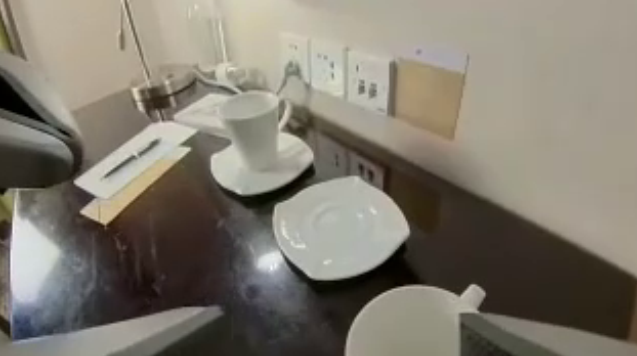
Operator: narrower than 10cm, the white saucer near (336, 230)?
Robot: No.
Operator: Give me the depth of the white saucer near (336, 230).
Robot: Approximately 34.0cm.
Operator: Please report the distance between the lens and the white cup near (250, 119).
Robot: Approximately 36.9cm.
